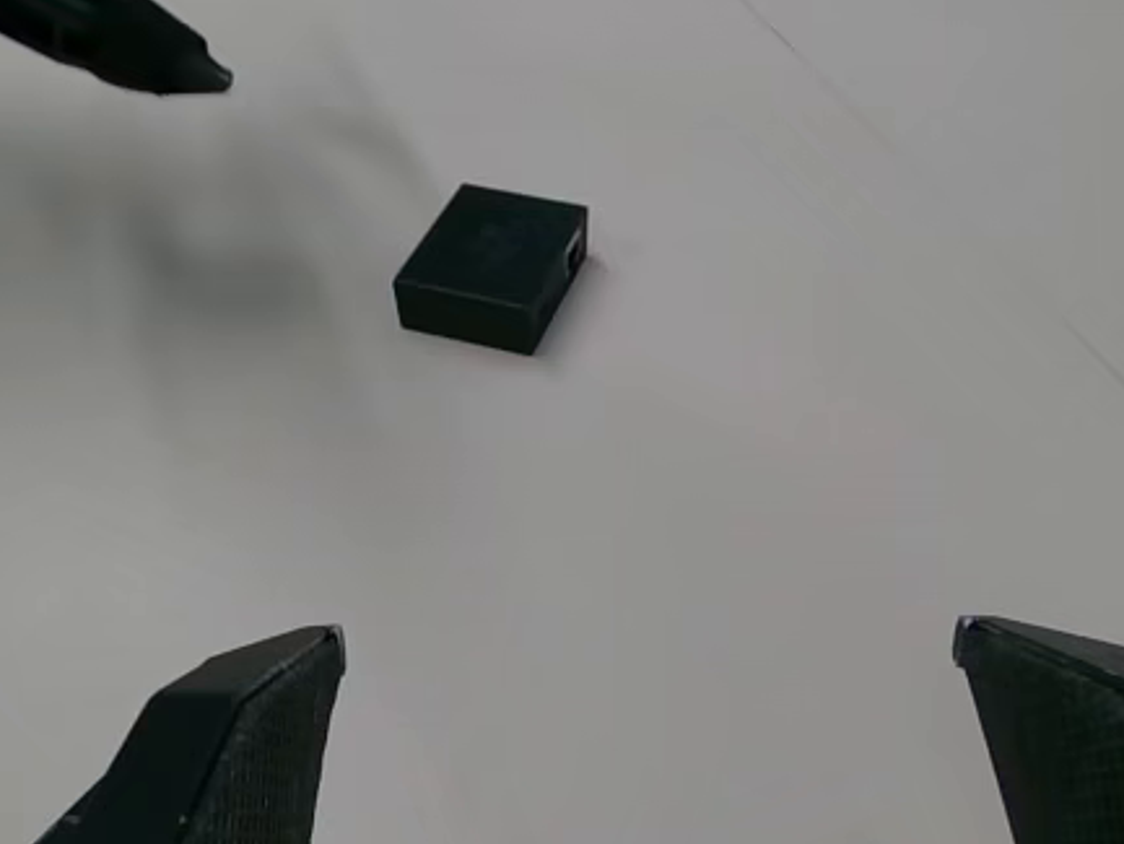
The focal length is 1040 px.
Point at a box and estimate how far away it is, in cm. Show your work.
Pixel: (491, 268)
Edges: (414, 249), (571, 284)
Size in the image = sqrt((571 - 414)^2 + (284 - 249)^2) = 161 px
True size: about 4.7 cm
Depth = focal length * true size / size in the image = 1040 * 4.7 / 161 = 30.4 cm
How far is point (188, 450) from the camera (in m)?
0.272
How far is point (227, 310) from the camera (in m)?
0.308
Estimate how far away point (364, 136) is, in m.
0.363
